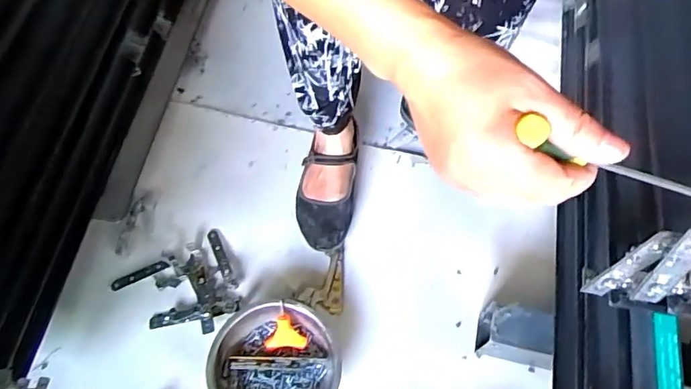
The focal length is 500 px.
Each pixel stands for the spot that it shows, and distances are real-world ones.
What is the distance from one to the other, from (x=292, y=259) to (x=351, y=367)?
192 millimetres

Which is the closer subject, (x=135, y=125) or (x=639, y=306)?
(x=639, y=306)

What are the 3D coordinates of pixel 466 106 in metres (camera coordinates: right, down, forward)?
(0.064, -0.046, 0.264)

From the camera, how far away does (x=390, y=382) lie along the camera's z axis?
2.463 ft

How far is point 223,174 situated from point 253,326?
0.952ft

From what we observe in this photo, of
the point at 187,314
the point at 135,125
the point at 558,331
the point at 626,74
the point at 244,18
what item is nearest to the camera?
the point at 626,74

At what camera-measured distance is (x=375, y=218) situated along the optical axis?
871 mm

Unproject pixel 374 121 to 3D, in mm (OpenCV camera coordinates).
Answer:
(54, -136, 937)

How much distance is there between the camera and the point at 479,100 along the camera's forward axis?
0.862 ft

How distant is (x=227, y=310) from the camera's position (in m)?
0.771

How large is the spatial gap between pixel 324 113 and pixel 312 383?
0.399 m

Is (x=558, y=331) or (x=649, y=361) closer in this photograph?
(x=649, y=361)

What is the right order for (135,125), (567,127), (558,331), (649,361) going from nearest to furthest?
(567,127), (649,361), (558,331), (135,125)

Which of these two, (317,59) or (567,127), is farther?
(317,59)

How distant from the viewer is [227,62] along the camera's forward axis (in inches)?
40.60

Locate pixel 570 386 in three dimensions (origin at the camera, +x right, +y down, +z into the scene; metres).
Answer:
(0.274, 0.234, 0.612)

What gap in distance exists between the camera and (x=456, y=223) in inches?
33.39

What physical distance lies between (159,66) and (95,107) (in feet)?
0.767

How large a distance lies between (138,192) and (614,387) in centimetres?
74.0

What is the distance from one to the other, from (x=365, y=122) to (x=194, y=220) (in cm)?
35.3

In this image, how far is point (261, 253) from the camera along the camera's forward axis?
2.700 ft

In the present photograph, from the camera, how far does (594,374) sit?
1.691 ft

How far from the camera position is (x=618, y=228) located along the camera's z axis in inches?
20.04
